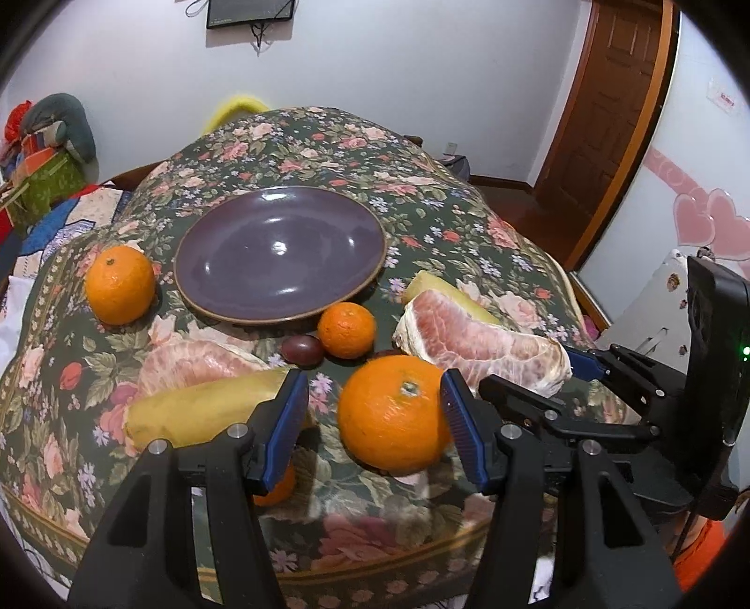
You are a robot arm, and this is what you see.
### Pulled directly away from the camera, would the small orange at (347,324) lead the way ahead of the large orange at (392,419)?
Yes

### Adding atmospheric haze in post, where far objects fade toward gray, which of the medium orange at (282,491) or the small orange at (347,324) would keep more of its original color?
The medium orange

### Printing this photo line by line beginning at the top, would the small orange at (347,324) start printing later than the medium orange at (282,491)?
No

